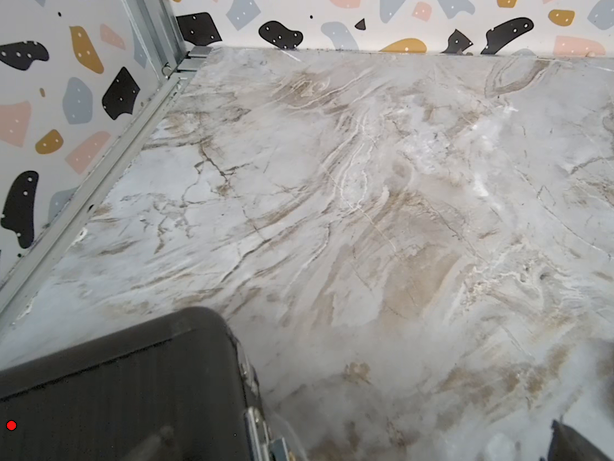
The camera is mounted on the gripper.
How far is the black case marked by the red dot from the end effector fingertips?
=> 11 centimetres
